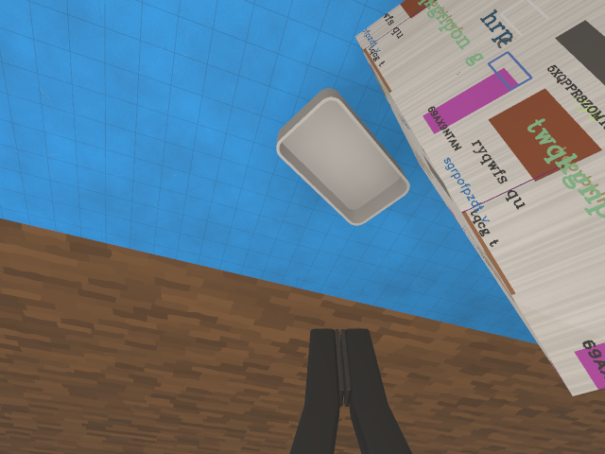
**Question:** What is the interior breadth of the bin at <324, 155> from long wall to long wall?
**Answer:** 2.0 inches

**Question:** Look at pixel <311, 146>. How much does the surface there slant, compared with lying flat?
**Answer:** 0°

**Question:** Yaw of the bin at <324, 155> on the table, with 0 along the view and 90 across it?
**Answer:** 42°

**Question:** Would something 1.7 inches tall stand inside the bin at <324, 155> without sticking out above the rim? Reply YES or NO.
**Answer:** NO

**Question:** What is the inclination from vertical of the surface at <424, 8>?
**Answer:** 30°

